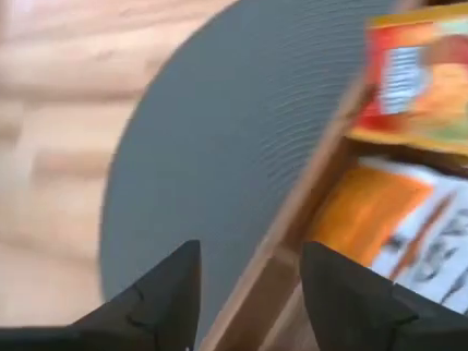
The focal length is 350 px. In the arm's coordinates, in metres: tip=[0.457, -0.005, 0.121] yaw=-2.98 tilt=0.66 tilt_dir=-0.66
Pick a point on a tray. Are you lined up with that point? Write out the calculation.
Tray: pixel (284, 234)
Spot straight below the gripper: (334, 243)
Error right in the image ≈ -0.016 m
Error up in the image ≈ 0.006 m
Image right, in the arm's axes = (cos(yaw), sin(yaw)) = (cos(-2.98), sin(-2.98)) = (-0.987, -0.161)
Image up, in the arm's axes = (-sin(yaw), cos(yaw)) = (0.161, -0.987)
Move = error right × image right + error up × image up = -0.016 × (-0.987, -0.161) + 0.006 × (0.161, -0.987) = (0.017, -0.003) m
Goal = tip + move = (0.457, -0.005) + (0.017, -0.003) = (0.474, -0.008) m
Distance to move = √(0.017² + (-0.003)²) = 0.017 m
Lined up (within 0.02 m)? 0.017 < 0.02, so yes
